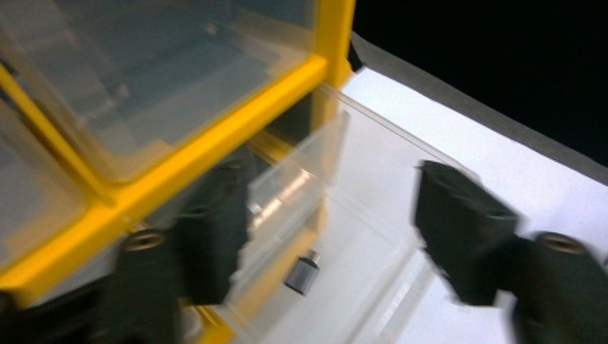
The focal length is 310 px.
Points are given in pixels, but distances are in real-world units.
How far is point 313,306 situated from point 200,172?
211 mm

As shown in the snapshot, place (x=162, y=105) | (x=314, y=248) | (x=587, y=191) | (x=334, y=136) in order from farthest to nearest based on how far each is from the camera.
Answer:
(x=587, y=191)
(x=314, y=248)
(x=334, y=136)
(x=162, y=105)

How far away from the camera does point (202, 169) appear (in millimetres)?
132

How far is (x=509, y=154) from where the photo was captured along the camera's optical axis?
41.3 centimetres

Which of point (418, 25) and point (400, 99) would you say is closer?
point (400, 99)

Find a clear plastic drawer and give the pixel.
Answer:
(359, 237)

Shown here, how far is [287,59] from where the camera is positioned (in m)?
0.151

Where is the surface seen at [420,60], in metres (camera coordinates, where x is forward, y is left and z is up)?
(1.370, -0.515, 0.493)

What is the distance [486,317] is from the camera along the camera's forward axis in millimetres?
290

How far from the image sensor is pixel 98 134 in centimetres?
9.6

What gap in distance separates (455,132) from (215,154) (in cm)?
39.5

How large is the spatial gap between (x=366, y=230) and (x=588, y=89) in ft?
3.843

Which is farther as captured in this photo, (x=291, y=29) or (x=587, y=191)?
(x=587, y=191)

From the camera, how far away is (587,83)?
1.026 m

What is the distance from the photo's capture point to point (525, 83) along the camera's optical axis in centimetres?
114.9

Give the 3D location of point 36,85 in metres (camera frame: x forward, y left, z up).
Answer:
(0.078, 0.067, 0.022)

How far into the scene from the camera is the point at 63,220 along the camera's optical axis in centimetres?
10.0

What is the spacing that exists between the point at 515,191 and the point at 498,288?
1.212 feet
